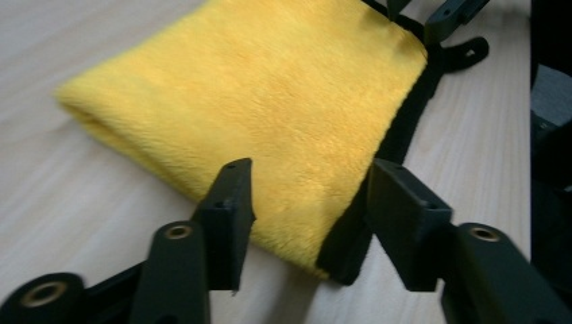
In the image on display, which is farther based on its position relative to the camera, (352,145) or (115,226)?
(352,145)

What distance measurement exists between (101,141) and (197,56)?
0.222ft

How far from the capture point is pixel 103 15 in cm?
18.6

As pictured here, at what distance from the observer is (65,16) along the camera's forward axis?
0.587 feet

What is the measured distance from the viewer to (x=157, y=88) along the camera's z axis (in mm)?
149

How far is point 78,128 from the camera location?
0.469ft

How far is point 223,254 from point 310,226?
4.9cm

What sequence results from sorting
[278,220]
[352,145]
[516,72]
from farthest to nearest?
[516,72] > [352,145] > [278,220]

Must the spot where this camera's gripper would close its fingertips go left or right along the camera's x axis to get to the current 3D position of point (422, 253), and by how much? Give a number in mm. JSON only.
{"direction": "right", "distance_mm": 24}

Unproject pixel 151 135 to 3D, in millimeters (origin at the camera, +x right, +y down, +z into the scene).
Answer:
(-62, -12, 136)

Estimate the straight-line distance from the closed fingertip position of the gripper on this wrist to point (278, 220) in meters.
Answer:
0.020

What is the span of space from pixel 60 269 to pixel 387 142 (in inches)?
6.32

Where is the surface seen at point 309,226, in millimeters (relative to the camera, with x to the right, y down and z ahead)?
(9, 25, 115)

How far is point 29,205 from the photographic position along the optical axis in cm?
12.1

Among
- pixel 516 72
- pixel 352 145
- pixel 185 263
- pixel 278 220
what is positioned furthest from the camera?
pixel 516 72

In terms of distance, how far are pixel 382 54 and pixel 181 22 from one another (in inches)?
5.11

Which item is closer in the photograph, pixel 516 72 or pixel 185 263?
pixel 185 263

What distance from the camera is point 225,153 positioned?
14.0 cm

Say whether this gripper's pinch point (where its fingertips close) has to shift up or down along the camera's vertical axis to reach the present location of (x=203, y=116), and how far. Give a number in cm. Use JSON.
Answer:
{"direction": "up", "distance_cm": 3.1}

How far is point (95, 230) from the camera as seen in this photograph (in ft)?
0.398

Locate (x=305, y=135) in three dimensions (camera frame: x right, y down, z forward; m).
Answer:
(0.010, -0.014, 0.153)

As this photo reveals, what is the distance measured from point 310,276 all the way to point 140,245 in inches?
2.89

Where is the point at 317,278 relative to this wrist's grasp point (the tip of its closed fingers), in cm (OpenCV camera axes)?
(0.4, 4.4, 1.5)

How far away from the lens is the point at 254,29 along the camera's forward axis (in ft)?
0.597

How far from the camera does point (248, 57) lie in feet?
0.566

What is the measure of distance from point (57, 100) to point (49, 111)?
0.021 meters

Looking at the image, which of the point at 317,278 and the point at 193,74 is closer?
the point at 317,278
